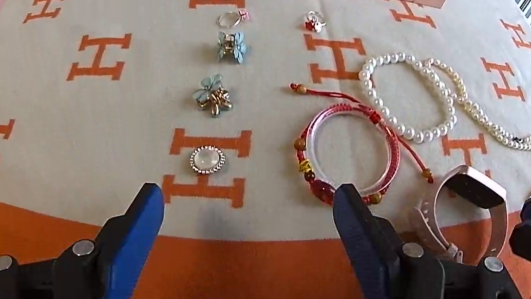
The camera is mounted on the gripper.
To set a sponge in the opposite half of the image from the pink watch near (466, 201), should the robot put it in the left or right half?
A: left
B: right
A
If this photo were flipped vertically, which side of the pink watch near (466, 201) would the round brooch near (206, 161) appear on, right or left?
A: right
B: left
B
